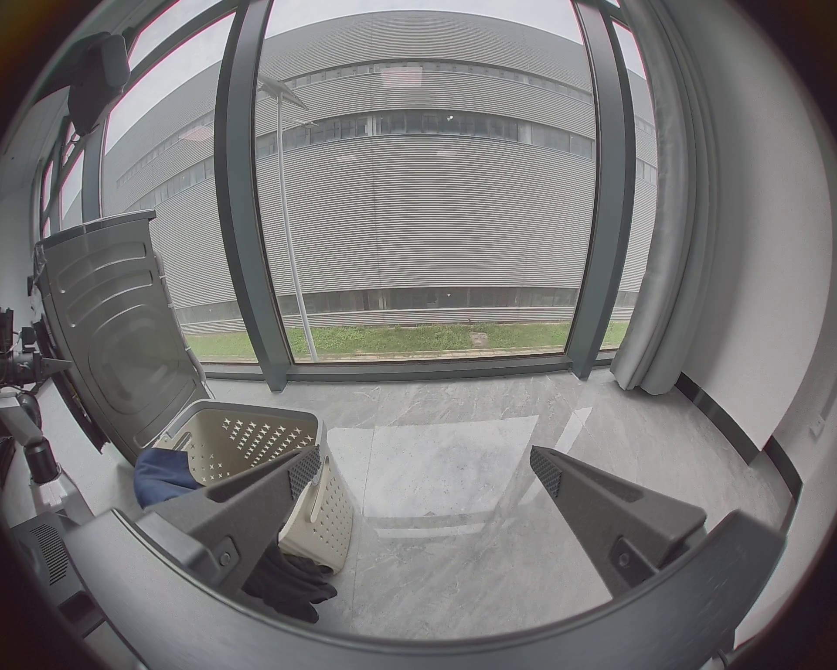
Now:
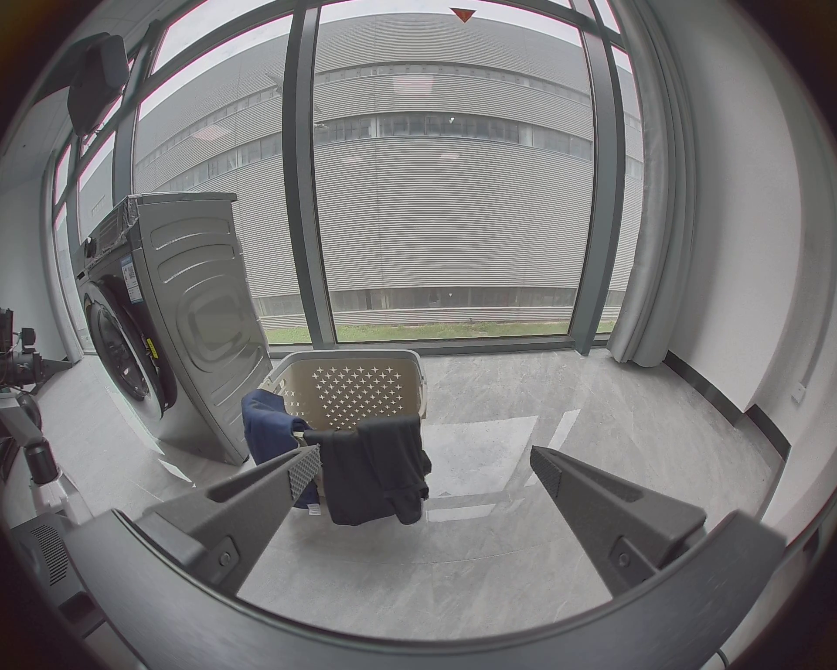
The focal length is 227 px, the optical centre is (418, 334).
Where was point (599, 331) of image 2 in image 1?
[604, 347]
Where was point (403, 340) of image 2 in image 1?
[366, 361]
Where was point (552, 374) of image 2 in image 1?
[542, 407]
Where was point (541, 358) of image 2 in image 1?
[530, 385]
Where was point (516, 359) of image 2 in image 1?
[499, 387]
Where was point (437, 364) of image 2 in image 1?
[400, 394]
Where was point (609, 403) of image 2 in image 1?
[609, 448]
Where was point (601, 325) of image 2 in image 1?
[605, 342]
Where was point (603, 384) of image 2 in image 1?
[604, 420]
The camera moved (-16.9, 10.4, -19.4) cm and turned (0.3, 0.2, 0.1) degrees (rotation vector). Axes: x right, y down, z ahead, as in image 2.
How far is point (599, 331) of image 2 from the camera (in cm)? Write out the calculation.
Match in image 1: (604, 347)
Lens distortion: too large to triangulate
Estimated depth ~ 122.9 cm
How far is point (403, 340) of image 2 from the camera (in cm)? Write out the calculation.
Match in image 1: (366, 361)
Lens distortion: small
Corrected for the turn = (366, 361) rotated by (-0.3, -0.2, -0.1) degrees = (365, 362)
Disparity in x = 365 - 403 = -38 px
Pixels from centre = 365 - 418 = -53 px
Depth = (focal length * move right - pixels from centre * move ahead) / disparity = (227 * (-16.9) - (-53) * (-19.4)) / (-38) = (-3836.3 - 1028.2) / (-38) = -4864.5 / (-38) = 128.0 cm
